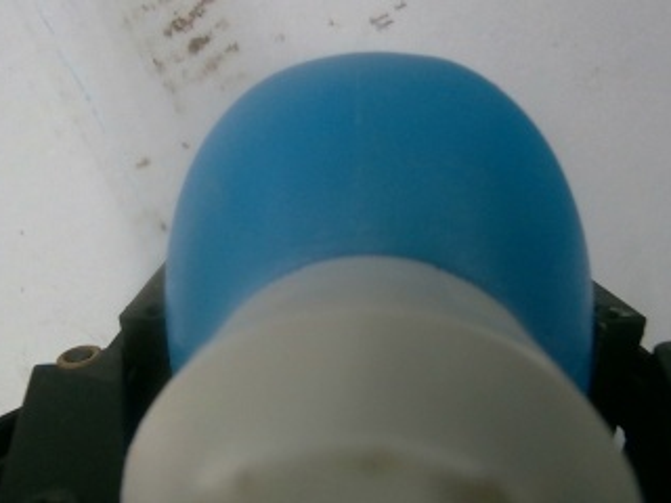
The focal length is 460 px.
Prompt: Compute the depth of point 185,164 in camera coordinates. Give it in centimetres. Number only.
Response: 21.2

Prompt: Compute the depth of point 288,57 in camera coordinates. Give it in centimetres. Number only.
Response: 19.7

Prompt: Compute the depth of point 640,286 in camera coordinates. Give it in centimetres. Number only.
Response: 20.9

